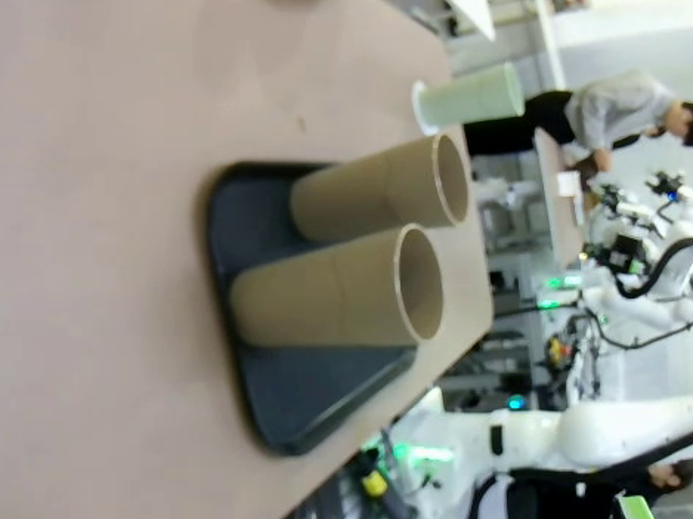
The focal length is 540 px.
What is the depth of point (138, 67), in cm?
33.3
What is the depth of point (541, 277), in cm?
255.7
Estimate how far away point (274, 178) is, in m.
0.485
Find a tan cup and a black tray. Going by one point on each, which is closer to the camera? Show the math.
Tan cup: pixel (415, 181), depth ≈ 43.5 cm
Black tray: pixel (300, 391), depth ≈ 49.5 cm
Depths: 43.5 < 49.5
Answer: tan cup
